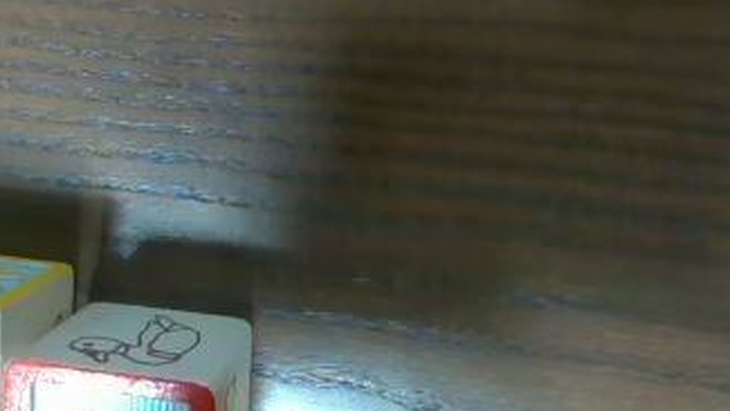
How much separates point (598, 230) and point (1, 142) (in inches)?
3.91

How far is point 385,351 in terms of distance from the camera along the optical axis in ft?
0.40

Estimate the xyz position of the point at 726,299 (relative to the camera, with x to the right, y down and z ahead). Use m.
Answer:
(0.054, 0.014, 0.122)

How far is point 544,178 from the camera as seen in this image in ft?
0.39

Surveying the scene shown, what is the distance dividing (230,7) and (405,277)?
0.170ft

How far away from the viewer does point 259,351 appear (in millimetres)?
123

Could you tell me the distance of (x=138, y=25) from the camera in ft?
0.38

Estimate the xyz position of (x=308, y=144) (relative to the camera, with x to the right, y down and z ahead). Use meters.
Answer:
(-0.009, -0.010, 0.118)

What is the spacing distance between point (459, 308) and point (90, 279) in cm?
6.3

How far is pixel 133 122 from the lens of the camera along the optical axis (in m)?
0.12

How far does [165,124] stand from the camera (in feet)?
0.39

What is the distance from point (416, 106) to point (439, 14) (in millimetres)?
14

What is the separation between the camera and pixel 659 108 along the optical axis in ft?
0.39

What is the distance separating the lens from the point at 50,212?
12.0cm

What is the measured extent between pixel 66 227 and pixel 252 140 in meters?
0.04

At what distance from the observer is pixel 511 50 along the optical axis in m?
0.12

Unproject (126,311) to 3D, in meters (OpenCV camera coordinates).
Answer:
(-0.040, 0.018, 0.117)
